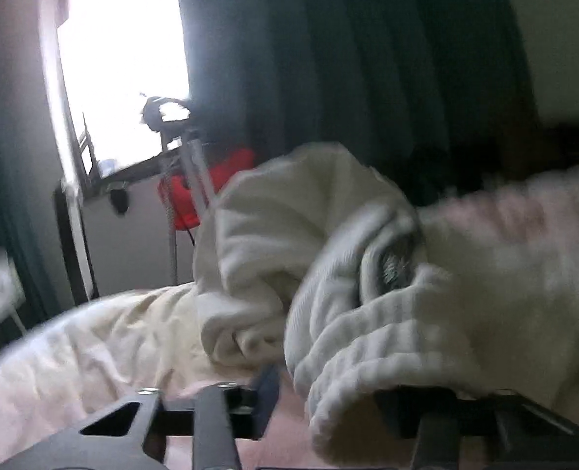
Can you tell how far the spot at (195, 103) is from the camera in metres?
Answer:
Roughly 1.36 metres from the viewpoint.
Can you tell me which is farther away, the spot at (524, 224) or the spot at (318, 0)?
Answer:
The spot at (318, 0).
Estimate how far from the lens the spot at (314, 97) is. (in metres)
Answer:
Maybe 1.39 metres.
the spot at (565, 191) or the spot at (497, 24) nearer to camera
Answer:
The spot at (565, 191) is closest.
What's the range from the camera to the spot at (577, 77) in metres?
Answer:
Roughly 1.26 metres from the viewpoint.
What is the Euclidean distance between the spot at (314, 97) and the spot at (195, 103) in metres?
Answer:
I'd say 0.47 metres.
